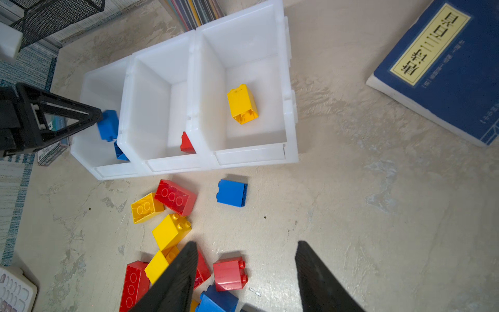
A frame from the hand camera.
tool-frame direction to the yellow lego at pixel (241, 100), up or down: up
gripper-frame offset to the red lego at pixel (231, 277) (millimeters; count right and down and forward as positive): [-19, 153, 76]
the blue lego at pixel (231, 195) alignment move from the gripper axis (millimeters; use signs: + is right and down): [-20, 76]
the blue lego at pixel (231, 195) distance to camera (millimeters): 252
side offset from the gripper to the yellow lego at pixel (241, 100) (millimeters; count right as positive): -4
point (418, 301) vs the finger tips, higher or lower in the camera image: lower
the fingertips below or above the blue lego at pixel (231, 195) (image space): below
